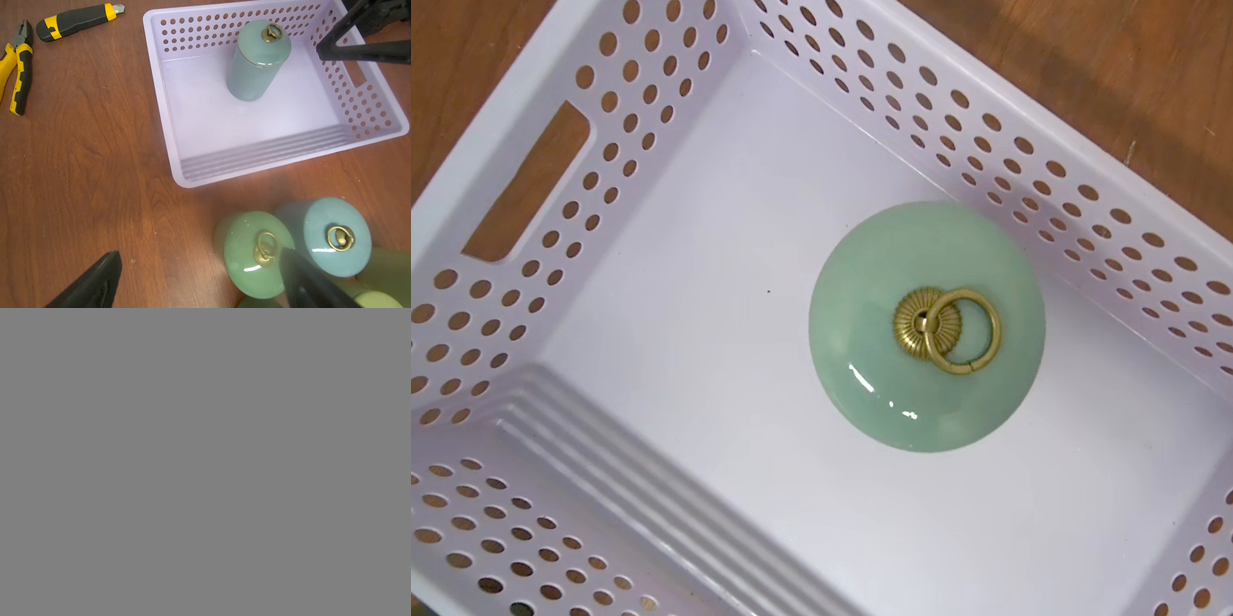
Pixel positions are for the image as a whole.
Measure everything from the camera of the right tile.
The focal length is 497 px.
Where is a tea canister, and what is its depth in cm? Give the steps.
Position in the image: (874, 371)
Edge pixels: (841, 240), (1010, 415)
Span in pixels = √((1010 - 841)² + (415 - 240)²) = 243 px
Physical span ≈ 7.7 cm
Depth = focal length · physical span / span in pixels = 497 · 7.7 / 243 = 15.7 cm
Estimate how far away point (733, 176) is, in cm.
25.1
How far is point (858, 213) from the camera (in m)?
0.25
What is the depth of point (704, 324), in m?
0.25
